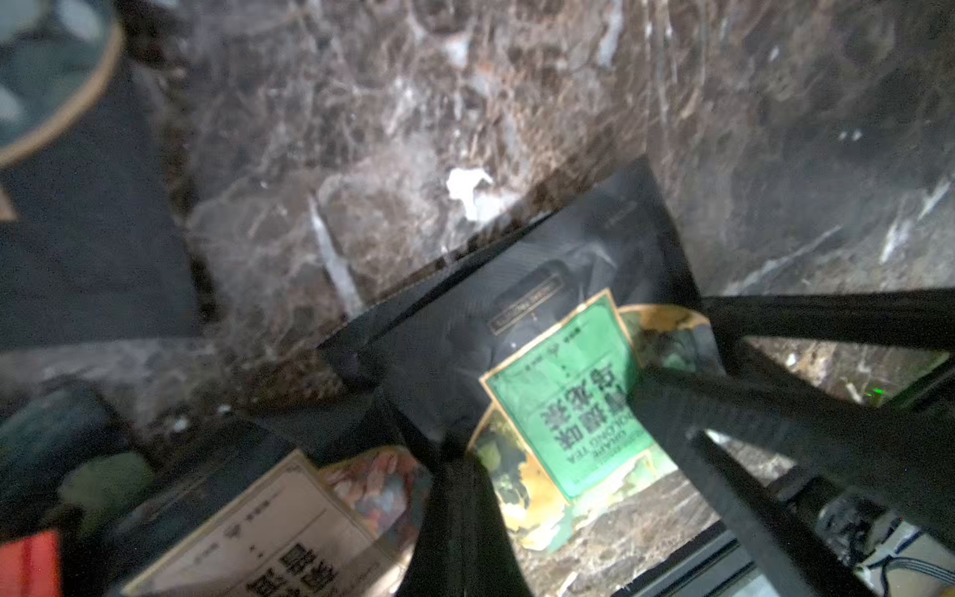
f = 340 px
In the wrist camera's image, what's the vertical gap between the green-label tea bag located at x=563, y=393 and the gripper's pointing direction? No need to be exact. Write numbers in words.
=> Twenty-eight millimetres up.
The gripper needs to line up with the green-label tea bag located at x=563, y=393; what side-to-side move does that take? No need to be exact. Write numbers in words.
=> Twenty-four millimetres to the right.
